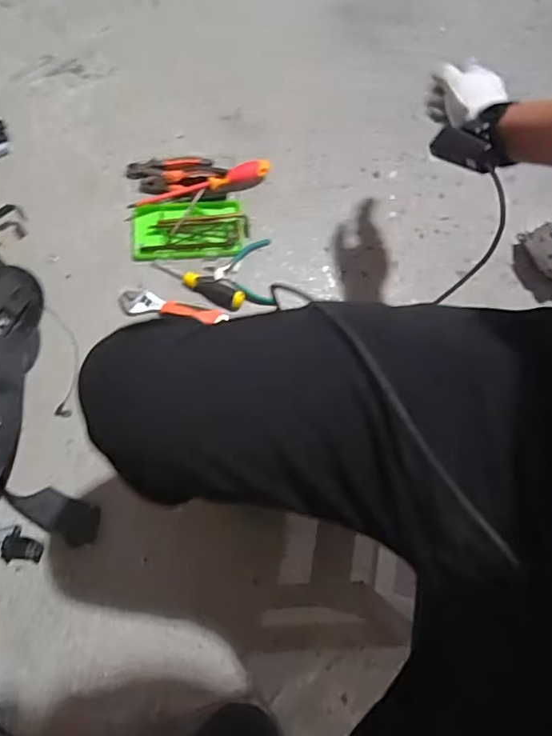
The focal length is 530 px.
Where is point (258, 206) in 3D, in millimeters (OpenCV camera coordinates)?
(-34, -290, 919)

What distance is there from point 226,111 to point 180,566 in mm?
765

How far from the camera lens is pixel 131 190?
2.925ft

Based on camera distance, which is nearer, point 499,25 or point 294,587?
point 294,587

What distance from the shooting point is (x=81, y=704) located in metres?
0.769

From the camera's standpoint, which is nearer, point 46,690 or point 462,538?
point 462,538

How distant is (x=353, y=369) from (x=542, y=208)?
744 mm

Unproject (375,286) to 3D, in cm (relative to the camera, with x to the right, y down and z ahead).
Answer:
(16.2, -14.4, 91.9)

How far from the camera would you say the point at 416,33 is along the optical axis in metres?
1.020

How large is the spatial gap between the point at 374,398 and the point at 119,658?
2.036 feet

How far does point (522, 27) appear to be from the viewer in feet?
3.466

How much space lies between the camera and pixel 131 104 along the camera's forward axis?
91.4cm

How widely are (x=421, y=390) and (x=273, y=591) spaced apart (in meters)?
0.548

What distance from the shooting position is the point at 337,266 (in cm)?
91.5

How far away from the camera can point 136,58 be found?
93.0 cm

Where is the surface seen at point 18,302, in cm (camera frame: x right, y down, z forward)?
(-38.0, -9.8, 73.6)

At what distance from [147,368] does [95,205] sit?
61.7 centimetres

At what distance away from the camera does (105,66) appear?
0.926 metres

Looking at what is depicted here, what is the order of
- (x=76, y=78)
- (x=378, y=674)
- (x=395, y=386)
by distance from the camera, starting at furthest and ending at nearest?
(x=76, y=78), (x=378, y=674), (x=395, y=386)

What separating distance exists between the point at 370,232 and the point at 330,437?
633 millimetres

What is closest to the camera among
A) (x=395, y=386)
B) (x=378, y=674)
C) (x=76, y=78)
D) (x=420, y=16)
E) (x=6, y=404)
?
(x=395, y=386)

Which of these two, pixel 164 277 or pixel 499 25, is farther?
pixel 499 25

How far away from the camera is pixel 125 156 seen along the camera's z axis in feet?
2.996
